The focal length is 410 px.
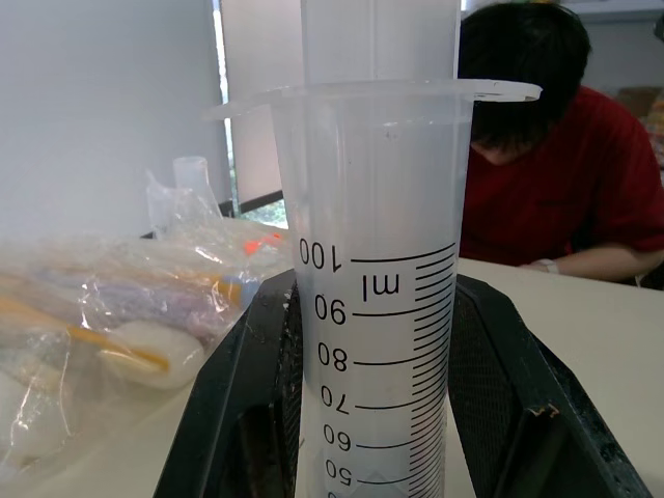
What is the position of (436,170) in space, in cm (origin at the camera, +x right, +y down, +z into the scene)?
(1.8, -1.4, 6.9)

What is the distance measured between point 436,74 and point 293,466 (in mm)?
72

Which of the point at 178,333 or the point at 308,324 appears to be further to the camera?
the point at 178,333

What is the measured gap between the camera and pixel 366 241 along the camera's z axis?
0.229 feet

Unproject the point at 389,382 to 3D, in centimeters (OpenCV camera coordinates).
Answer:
(1.1, 2.5, 7.8)

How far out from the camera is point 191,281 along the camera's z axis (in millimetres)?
359

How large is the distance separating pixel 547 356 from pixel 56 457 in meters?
0.289

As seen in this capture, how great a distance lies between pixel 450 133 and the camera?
0.069 m

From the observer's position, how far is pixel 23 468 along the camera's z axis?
0.238m

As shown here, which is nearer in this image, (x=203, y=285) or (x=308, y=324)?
(x=308, y=324)

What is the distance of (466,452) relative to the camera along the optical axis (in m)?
0.077

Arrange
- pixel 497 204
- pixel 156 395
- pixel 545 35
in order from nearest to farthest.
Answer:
pixel 156 395 < pixel 545 35 < pixel 497 204

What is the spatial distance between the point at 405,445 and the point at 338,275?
0.039 meters

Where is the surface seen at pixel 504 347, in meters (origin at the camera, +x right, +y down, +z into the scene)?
(0.028, 0.016, 0.066)

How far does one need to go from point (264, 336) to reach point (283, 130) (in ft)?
0.119

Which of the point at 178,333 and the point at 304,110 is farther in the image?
the point at 178,333

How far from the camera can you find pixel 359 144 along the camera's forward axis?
0.068 m

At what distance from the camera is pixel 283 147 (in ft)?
0.242

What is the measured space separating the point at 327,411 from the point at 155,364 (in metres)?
0.255

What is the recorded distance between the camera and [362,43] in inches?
2.67

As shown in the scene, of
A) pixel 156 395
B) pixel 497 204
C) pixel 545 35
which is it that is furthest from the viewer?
pixel 497 204

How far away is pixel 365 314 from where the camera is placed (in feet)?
0.240

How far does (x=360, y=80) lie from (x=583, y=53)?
0.700 m
